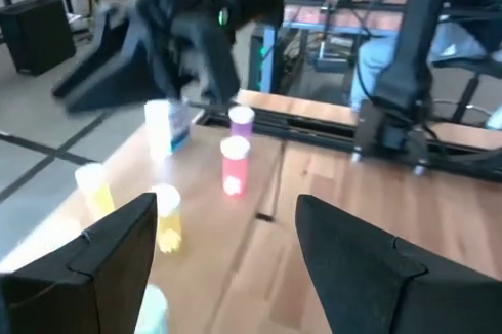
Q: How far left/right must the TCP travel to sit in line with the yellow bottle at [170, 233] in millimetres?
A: Approximately 39mm left.
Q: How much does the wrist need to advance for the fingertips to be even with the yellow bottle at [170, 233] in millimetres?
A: That'd be 150mm.
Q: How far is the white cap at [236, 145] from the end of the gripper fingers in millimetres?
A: 220mm from the fingertips.
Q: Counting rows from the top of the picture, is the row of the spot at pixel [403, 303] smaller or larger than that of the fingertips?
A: The row number is larger for the spot at pixel [403, 303].
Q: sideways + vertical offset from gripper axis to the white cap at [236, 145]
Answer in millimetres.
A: Aligning the claw with the white cap at [236, 145] in the end effector's frame takes 21mm right and 50mm down.
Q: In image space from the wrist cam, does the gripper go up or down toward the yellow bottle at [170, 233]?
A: Go down to aim at the yellow bottle at [170, 233].
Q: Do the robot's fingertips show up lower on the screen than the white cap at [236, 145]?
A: Yes.
